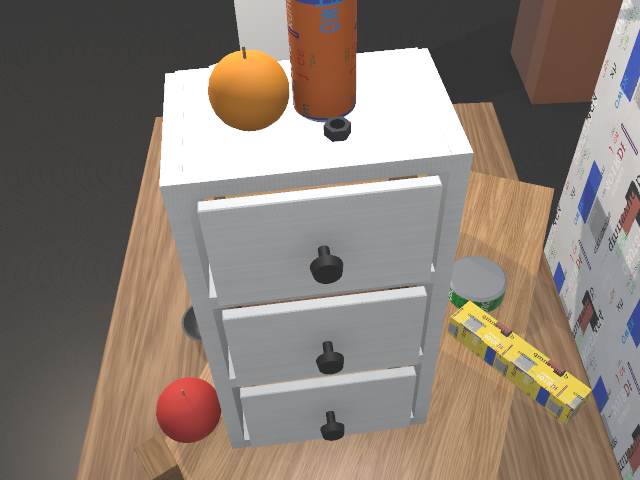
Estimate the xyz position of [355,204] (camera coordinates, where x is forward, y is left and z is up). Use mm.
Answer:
(532, -28, 28)

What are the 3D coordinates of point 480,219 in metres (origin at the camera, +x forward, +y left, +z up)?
(1.081, -0.257, 0.033)

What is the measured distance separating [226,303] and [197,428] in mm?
259

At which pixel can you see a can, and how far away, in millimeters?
[477,283], 948 millimeters

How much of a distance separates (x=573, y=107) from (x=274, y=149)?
253.5cm

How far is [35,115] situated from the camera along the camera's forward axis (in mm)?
2855

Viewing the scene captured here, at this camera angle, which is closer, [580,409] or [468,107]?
[580,409]

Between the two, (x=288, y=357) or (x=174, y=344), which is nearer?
(x=288, y=357)

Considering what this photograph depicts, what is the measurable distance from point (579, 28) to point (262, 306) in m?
2.345

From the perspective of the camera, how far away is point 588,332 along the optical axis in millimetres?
1383

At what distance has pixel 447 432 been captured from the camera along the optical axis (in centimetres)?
83.4

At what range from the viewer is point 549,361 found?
85.4cm

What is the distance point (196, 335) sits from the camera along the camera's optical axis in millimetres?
937

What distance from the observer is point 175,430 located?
791 millimetres

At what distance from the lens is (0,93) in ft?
9.759

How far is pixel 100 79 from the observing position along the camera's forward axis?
3026 millimetres

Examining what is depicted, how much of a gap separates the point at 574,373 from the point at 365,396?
0.315 m

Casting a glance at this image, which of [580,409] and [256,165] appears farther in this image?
[580,409]
